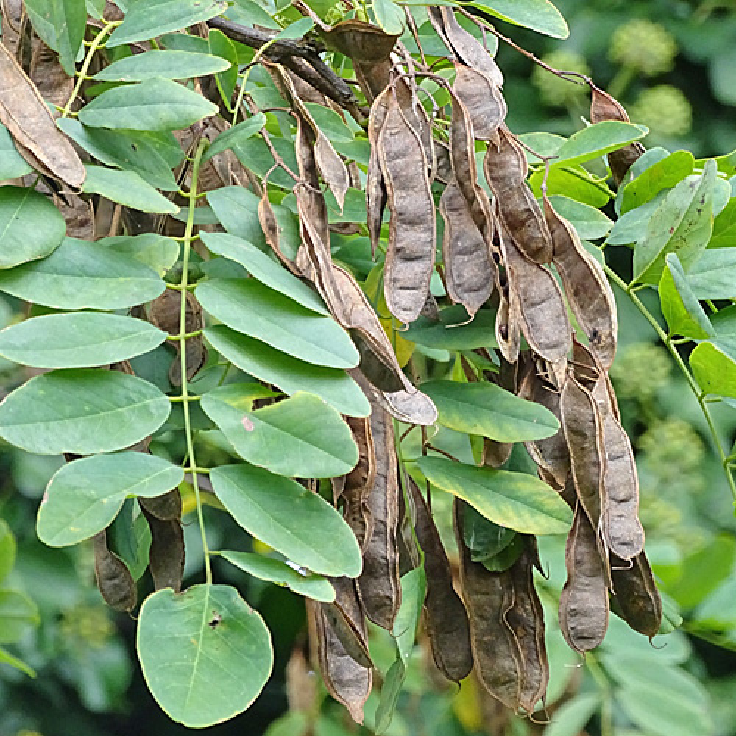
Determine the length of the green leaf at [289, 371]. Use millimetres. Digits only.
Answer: 48
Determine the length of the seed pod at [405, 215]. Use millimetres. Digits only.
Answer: 63
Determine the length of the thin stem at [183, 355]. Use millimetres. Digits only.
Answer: 123
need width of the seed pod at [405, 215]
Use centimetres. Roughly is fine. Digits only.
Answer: 1
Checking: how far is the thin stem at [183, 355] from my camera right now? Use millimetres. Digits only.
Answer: 450
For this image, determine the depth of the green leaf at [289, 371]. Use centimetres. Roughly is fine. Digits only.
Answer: 44
